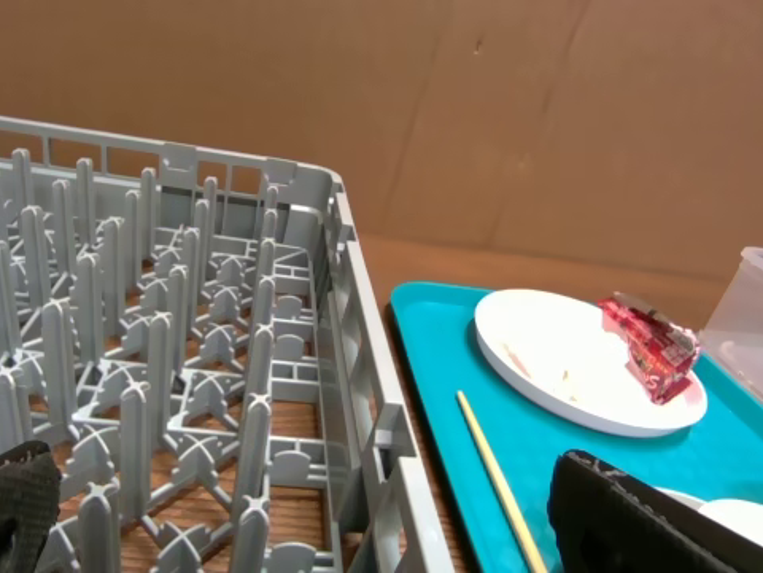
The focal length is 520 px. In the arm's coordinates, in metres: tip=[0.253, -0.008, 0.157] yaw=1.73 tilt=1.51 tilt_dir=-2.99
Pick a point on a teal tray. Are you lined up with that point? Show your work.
Teal tray: at (741, 459)
Where the gripper would land if it went straight down: below the picture
Offset right in the picture ≈ 0.358 m
Offset up in the picture ≈ 0.205 m
Picture right, in the arm's axes = (cos(yaw), sin(yaw)) = (cos(1.73), sin(1.73)) = (-0.159, 0.987)
Picture up, in the arm's axes = (-sin(yaw), cos(yaw)) = (-0.987, -0.159)
Move = offset right × picture right + offset up × picture up = 0.358 × (-0.159, 0.987) + 0.205 × (-0.987, -0.159) = (-0.259, 0.321) m
Target = tip + move = (0.253, -0.008) + (-0.259, 0.321) = (-0.006, 0.313) m
Distance to move = √((-0.259)² + 0.321²) = 0.412 m
Lined up (within 0.02 m)? 0.412 ≥ 0.02, so no
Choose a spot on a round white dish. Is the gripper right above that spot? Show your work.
Round white dish: at (550, 350)
Where the gripper would land if it went straight down: below the picture
Offset right in the picture ≈ 0.246 m
Offset up in the picture ≈ 0.304 m
Picture right, in the arm's axes = (cos(yaw), sin(yaw)) = (cos(1.73), sin(1.73)) = (-0.159, 0.987)
Picture up, in the arm's axes = (-sin(yaw), cos(yaw)) = (-0.987, -0.159)
Move = offset right × picture right + offset up × picture up = 0.246 × (-0.159, 0.987) + 0.304 × (-0.987, -0.159) = (-0.339, 0.194) m
Target = tip + move = (0.253, -0.008) + (-0.339, 0.194) = (-0.086, 0.186) m
Distance to move = √((-0.339)² + 0.194²) = 0.391 m
Lined up (within 0.02 m)? 0.391 ≥ 0.02, so no
